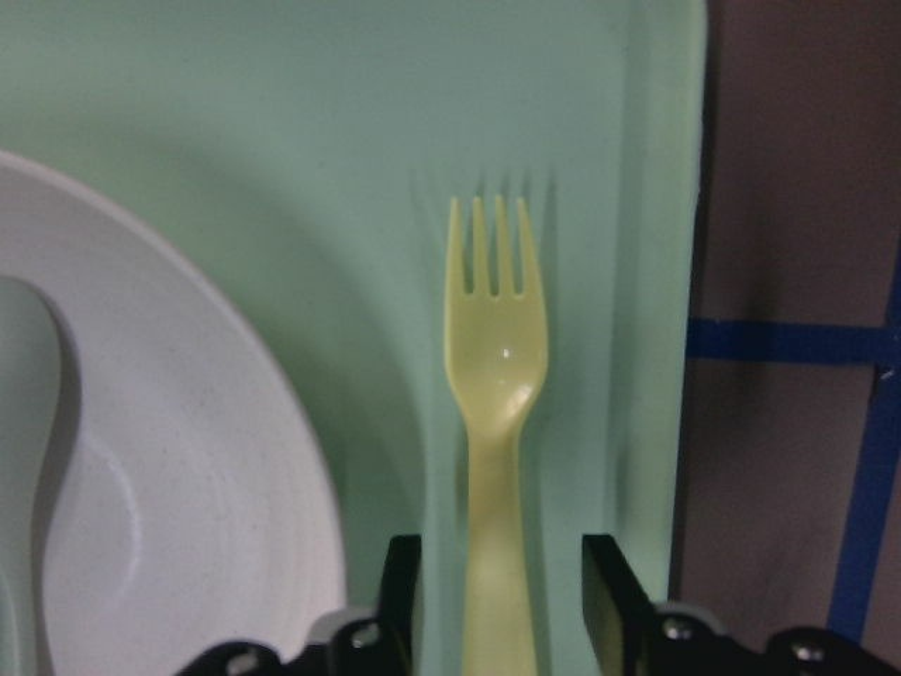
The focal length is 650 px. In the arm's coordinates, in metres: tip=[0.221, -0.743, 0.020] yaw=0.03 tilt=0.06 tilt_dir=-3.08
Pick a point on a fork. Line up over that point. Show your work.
Fork: at (497, 354)
Where the gripper would land: (501, 552)
Error right in the image: about 0.000 m
Error up in the image: about 0.053 m
Image right, in the arm's axes = (cos(yaw), sin(yaw)) = (cos(0.03), sin(0.03)) = (1.000, 0.030)
Image up, in the arm's axes = (-sin(yaw), cos(yaw)) = (-0.030, 1.000)
Move = error right * image right + error up * image up = 0.000 * (1.000, 0.030) + 0.053 * (-0.030, 1.000) = (-0.002, 0.053) m
Goal = tip + move = (0.221, -0.743) + (-0.002, 0.053) = (0.219, -0.690) m
Distance to move = sqrt((-0.002)^2 + 0.053^2) = 0.053 m
Lined up before moving (within 0.02 m)? 0.053 >= 0.02, so no
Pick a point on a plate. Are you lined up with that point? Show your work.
Plate: at (183, 492)
Where the gripper would land: (501, 552)
Error right in the image: about -0.086 m
Error up in the image: about 0.017 m
Image right, in the arm's axes = (cos(yaw), sin(yaw)) = (cos(0.03), sin(0.03)) = (1.000, 0.030)
Image up, in the arm's axes = (-sin(yaw), cos(yaw)) = (-0.030, 1.000)
Move = error right * image right + error up * image up = -0.086 * (1.000, 0.030) + 0.017 * (-0.030, 1.000) = (-0.087, 0.014) m
Goal = tip + move = (0.221, -0.743) + (-0.087, 0.014) = (0.134, -0.729) m
Distance to move = sqrt((-0.087)^2 + 0.014^2) = 0.088 m
Lined up (within 0.02 m)? 0.088 >= 0.02, so no
